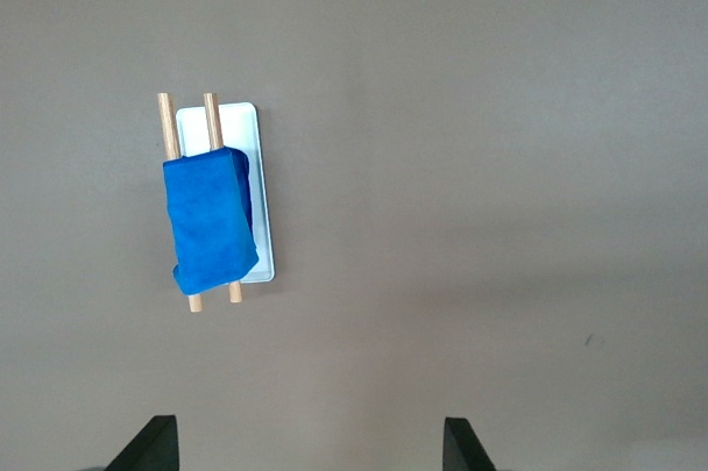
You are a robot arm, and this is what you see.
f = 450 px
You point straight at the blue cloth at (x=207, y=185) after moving 13.5 cm to the left and 13.1 cm up.
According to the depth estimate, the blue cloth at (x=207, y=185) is 49.9 cm from the camera.
